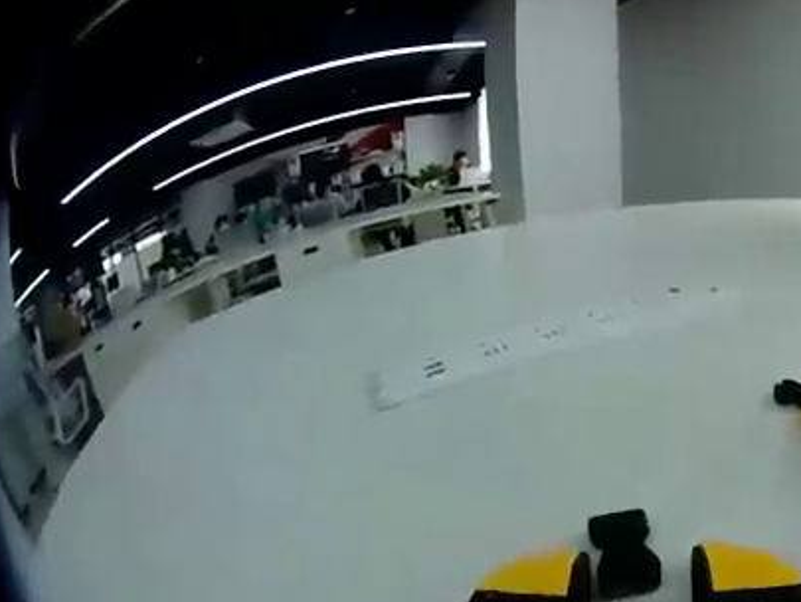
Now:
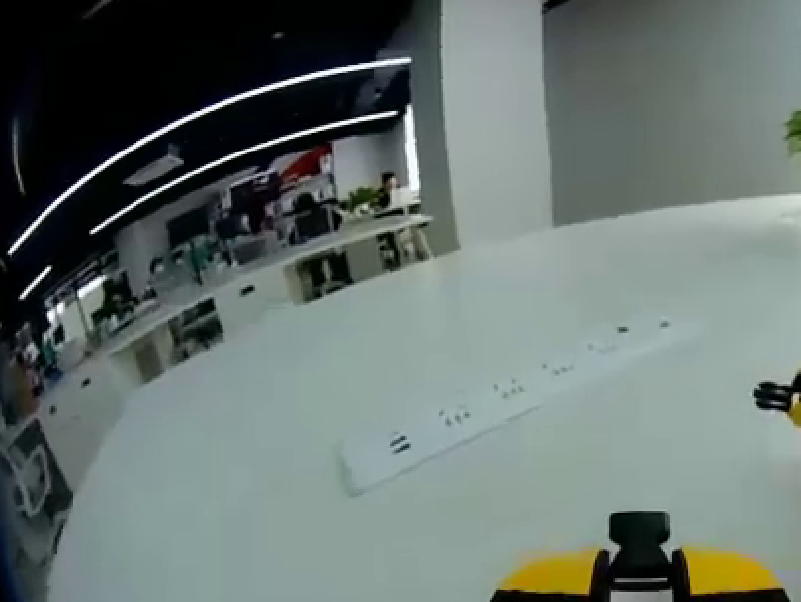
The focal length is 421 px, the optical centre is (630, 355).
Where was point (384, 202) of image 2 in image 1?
[454, 180]
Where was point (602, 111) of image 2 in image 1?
[675, 104]
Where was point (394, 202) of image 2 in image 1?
[464, 181]
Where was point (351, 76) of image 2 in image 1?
[423, 55]
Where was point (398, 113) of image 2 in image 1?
[472, 95]
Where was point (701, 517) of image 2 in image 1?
[710, 478]
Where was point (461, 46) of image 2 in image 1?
[535, 31]
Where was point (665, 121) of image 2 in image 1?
[738, 117]
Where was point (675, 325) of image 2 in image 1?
[720, 301]
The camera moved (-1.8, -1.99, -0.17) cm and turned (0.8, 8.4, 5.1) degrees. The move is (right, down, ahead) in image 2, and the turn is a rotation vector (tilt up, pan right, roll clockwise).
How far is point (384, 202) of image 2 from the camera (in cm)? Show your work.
Same point in image 1: (454, 180)
Lens distortion: too large to triangulate
Depth by eye ≈ 328.1 cm
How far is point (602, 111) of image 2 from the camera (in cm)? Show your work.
Same point in image 1: (675, 104)
Lens distortion: too large to triangulate
Depth by eye ≈ 278.4 cm
